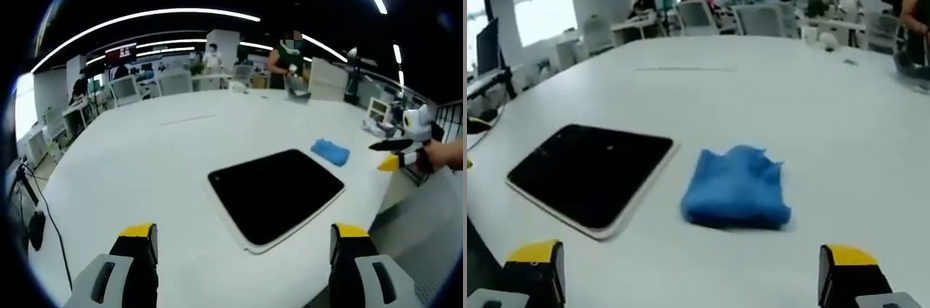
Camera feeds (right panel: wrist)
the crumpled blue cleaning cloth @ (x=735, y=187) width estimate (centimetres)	9.1
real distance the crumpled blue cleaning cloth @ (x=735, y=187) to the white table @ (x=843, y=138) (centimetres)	19.7
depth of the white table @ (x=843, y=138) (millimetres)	263
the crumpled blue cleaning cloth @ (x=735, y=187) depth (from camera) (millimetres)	193
